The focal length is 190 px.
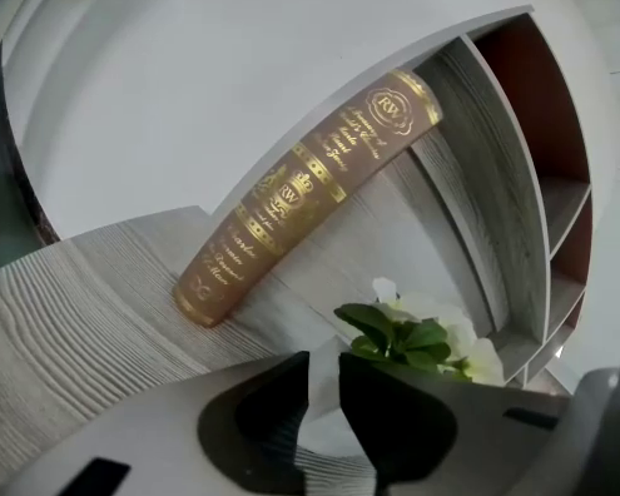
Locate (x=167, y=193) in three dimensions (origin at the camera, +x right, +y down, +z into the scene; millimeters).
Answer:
(-223, -88, 257)

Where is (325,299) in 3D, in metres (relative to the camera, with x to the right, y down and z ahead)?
(0.025, 0.087, 0.308)

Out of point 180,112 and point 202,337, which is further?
point 180,112

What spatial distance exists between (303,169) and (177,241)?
0.494ft

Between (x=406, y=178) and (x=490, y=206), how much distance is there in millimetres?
143

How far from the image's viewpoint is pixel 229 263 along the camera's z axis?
11.3cm

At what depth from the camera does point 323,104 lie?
0.107m

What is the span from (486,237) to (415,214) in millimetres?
156

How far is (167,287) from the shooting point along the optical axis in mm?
127

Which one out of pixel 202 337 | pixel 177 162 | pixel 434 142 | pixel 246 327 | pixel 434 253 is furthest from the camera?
pixel 434 253

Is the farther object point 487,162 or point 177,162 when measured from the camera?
point 177,162

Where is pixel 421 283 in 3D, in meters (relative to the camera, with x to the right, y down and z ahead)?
(0.203, 0.063, 0.307)

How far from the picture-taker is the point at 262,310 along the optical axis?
20.2 centimetres

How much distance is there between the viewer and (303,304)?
29.5 centimetres

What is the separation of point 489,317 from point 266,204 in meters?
0.572

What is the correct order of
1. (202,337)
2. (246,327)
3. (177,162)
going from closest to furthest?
(202,337), (246,327), (177,162)

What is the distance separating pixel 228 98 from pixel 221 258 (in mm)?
251

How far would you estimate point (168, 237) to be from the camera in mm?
164

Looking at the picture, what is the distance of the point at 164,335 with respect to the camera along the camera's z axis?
0.100 meters

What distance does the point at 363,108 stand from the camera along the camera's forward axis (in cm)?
9.0

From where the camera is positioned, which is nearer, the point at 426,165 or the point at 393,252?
the point at 426,165

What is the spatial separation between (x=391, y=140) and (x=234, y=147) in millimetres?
226

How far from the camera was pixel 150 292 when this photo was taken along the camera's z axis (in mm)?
113
